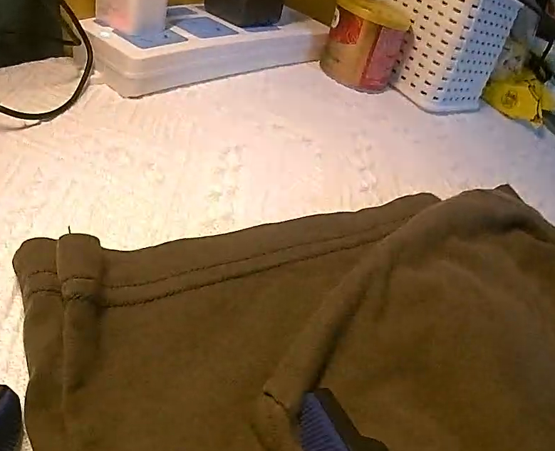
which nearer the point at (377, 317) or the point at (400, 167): The point at (377, 317)
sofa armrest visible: No
